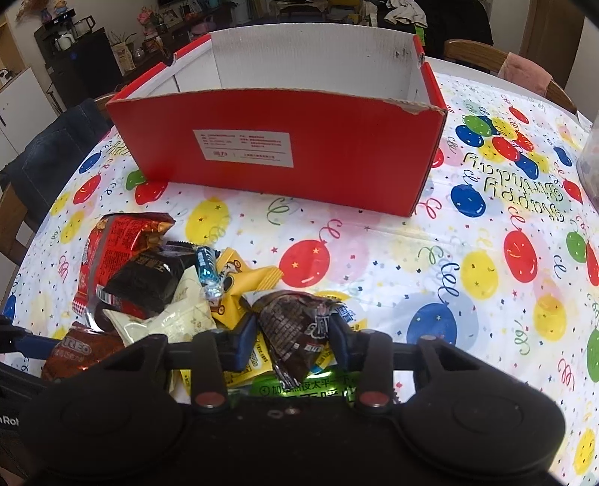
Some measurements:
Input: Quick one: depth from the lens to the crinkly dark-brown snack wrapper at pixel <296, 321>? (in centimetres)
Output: about 12.6 cm
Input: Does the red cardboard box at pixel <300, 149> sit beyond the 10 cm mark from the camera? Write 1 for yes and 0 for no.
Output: 1
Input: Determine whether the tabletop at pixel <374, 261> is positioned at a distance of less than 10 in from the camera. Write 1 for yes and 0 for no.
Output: 1
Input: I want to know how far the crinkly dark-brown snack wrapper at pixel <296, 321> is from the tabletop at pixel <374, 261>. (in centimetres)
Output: about 10.4 cm
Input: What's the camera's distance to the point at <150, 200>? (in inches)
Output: about 10.4 in
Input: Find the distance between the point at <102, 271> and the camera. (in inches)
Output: about 7.6 in
